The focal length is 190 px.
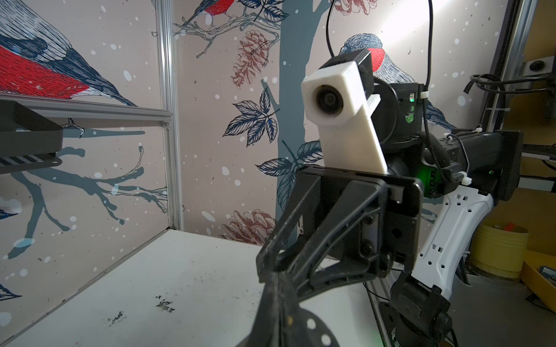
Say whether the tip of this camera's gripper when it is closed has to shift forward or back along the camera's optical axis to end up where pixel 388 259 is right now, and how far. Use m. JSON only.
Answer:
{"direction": "forward", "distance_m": 0.043}

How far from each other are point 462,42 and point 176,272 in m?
0.987

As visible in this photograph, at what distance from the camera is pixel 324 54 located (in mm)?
582

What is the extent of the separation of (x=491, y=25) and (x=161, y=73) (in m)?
0.986

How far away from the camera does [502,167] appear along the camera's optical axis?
1.089 feet

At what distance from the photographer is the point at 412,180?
0.134 metres

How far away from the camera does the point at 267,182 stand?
0.710 metres

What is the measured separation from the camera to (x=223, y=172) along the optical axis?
0.741 meters

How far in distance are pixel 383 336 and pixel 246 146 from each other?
60.1cm

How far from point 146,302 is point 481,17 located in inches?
42.27

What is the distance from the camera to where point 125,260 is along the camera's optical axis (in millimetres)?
606

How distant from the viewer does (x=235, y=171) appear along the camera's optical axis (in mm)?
728

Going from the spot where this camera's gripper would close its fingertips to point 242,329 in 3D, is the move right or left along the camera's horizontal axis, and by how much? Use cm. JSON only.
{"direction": "left", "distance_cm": 7.2}

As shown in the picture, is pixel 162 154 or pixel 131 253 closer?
pixel 131 253

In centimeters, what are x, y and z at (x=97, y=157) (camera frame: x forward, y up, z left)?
(53.1, 2.9, 48.7)

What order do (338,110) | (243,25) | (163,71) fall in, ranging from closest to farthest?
(338,110)
(243,25)
(163,71)

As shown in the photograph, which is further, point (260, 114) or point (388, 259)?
point (260, 114)

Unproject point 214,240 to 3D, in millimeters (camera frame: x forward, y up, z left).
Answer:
(719, -244, 228)

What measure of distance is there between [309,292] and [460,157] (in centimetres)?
28.5

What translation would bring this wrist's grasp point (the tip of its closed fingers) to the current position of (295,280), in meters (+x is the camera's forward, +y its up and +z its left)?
(0.003, -0.001, -0.010)

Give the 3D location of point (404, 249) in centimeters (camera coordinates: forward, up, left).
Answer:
(13.6, -5.3, -8.9)

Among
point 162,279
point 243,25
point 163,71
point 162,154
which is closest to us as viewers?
point 162,279

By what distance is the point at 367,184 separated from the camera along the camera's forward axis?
0.431 ft

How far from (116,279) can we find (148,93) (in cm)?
53.3

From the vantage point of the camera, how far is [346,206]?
12.3 cm

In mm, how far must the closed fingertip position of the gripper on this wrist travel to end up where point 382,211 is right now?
86
